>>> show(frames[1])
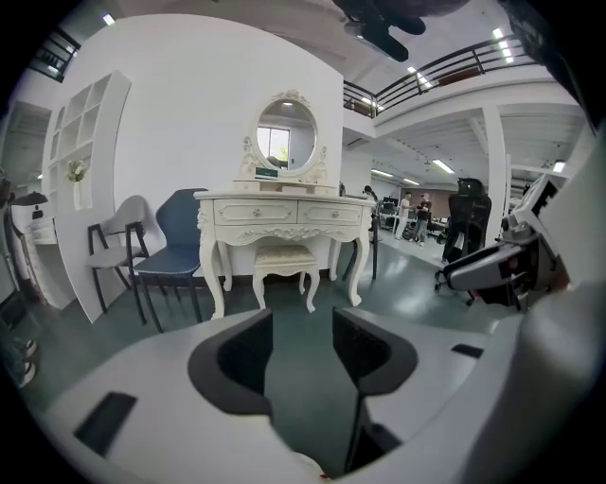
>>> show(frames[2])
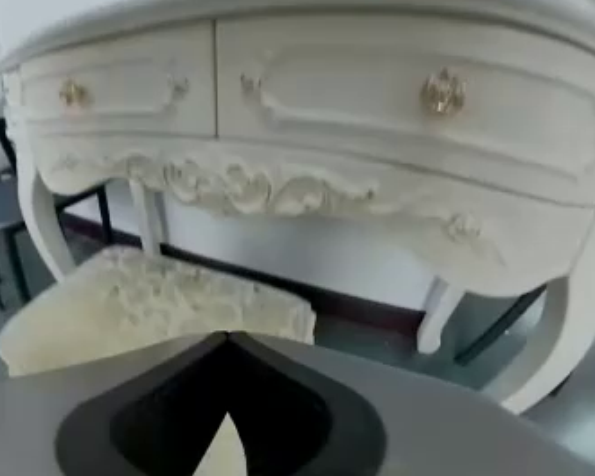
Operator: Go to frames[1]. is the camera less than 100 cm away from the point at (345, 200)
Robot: yes
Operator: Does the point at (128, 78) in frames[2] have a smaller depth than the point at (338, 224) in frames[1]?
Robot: yes
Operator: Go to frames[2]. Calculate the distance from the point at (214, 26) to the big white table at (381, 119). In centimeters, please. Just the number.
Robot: 17.6
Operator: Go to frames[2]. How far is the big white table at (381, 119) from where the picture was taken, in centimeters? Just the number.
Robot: 20.3
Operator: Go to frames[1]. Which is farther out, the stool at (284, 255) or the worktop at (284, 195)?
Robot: stool
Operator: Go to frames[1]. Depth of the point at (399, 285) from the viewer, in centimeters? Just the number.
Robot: 124.0
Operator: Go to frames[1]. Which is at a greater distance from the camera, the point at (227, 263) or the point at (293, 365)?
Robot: point at (227, 263)
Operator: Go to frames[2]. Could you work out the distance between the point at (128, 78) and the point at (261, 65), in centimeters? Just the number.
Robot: 15.9
